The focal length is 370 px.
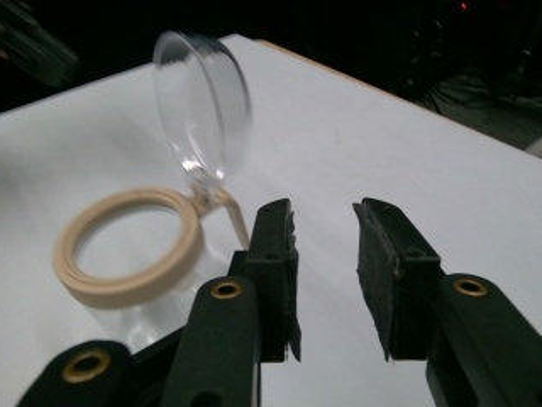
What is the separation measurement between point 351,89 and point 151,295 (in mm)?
410

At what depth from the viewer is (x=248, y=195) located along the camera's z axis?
36.2 centimetres

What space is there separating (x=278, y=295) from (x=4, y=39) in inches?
12.67

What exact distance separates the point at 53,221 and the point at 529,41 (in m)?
1.770

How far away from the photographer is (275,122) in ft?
1.489

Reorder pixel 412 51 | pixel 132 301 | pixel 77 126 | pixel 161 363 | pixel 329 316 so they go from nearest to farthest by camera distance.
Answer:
pixel 161 363, pixel 132 301, pixel 329 316, pixel 77 126, pixel 412 51

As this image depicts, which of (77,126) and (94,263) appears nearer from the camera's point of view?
(94,263)

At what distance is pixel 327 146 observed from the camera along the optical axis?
0.410 meters

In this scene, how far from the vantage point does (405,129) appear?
0.423 metres

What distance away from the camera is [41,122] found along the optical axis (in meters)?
0.488

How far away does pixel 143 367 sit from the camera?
6.2 centimetres

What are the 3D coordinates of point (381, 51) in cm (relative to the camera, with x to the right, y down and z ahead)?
(45.1, -61.5, 146.3)

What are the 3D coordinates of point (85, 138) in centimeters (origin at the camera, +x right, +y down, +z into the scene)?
(-22.2, -7.8, 45.5)

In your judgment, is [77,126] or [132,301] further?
[77,126]

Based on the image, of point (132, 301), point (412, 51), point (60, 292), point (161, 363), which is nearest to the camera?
point (161, 363)

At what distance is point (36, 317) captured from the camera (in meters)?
0.283

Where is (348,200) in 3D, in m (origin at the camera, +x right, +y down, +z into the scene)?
(0.074, -0.002, 0.346)

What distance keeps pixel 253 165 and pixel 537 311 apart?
0.281 metres

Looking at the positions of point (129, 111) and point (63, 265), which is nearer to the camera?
point (63, 265)

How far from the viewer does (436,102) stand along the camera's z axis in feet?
5.113

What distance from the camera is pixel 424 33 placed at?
4.718ft

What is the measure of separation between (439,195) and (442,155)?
6.8 cm

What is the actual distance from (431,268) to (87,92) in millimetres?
583
